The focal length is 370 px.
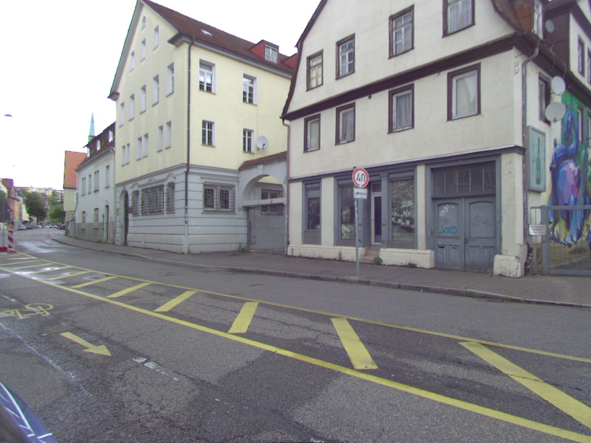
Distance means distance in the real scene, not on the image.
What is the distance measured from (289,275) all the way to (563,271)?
798 centimetres

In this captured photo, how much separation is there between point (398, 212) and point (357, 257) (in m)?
2.33

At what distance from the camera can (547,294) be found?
26.5 feet

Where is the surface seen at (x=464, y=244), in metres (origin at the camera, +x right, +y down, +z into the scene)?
(5.38, 0.70, 11.56)

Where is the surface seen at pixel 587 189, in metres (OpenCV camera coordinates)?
(12.03, -1.27, 14.79)

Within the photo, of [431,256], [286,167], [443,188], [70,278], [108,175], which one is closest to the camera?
[70,278]

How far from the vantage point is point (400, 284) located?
31.3ft

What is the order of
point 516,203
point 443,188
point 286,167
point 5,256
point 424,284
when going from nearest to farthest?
point 424,284 → point 516,203 → point 443,188 → point 286,167 → point 5,256

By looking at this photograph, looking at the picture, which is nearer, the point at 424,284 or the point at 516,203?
the point at 424,284

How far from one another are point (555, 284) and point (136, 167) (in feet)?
76.4

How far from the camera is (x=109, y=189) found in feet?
96.0

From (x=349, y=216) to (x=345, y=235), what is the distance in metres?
0.81

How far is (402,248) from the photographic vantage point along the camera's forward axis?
42.7ft

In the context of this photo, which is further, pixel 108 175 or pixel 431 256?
pixel 108 175

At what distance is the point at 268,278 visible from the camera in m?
11.2

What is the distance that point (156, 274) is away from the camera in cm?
1219

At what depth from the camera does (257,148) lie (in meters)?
22.0

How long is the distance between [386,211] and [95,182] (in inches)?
1157

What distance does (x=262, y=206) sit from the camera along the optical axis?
20217 mm

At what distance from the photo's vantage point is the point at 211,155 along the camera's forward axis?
65.6 feet

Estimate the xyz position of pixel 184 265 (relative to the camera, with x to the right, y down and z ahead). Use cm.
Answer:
(-451, 177, 1518)

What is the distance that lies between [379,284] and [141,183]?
18.8 m

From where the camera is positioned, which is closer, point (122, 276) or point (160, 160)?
point (122, 276)
